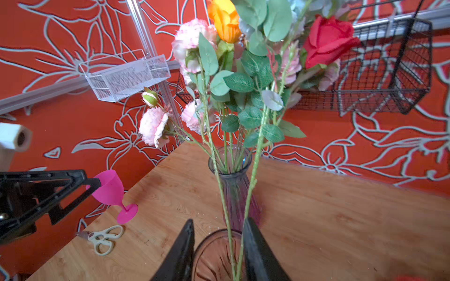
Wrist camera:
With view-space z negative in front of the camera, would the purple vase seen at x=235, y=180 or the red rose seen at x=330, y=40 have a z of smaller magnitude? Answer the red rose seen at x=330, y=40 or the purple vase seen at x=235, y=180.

the red rose

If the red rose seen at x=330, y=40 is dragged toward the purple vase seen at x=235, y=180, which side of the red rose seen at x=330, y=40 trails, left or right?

right

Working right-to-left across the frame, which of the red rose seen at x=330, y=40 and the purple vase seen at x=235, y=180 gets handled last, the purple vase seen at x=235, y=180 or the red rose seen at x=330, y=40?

the purple vase

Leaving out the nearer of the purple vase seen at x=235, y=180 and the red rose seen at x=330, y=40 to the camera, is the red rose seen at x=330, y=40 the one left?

no

